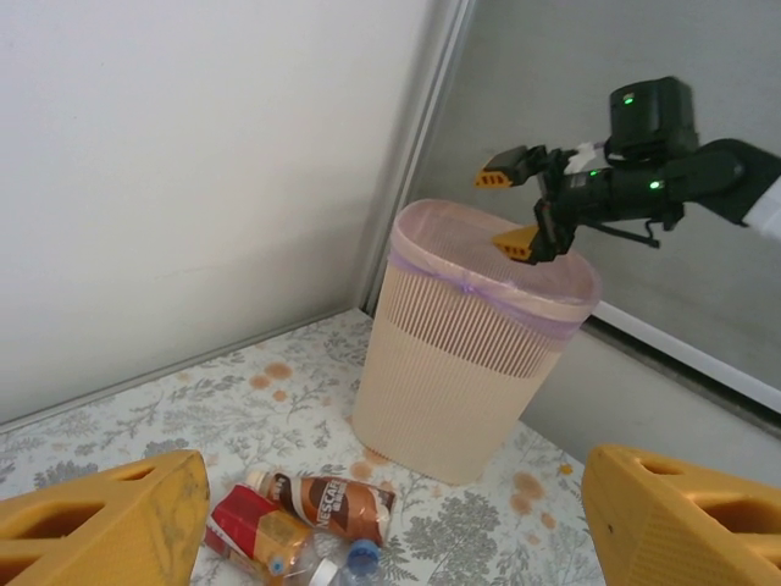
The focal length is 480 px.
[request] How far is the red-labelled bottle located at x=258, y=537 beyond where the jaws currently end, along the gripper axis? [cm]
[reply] Approx. 23.2 cm
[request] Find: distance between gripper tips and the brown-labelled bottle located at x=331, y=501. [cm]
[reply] Approx. 44.8 cm
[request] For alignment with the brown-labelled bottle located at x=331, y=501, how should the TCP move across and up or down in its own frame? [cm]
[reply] Left 6.1 cm; down 33.8 cm
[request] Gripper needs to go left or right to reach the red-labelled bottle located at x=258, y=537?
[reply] Left
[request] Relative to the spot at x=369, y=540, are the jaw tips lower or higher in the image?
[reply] Higher
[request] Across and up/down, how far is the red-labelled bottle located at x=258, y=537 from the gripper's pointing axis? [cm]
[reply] Left 12.3 cm; down 32.3 cm
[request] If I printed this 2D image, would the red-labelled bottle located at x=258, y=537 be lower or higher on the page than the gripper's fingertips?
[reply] Lower
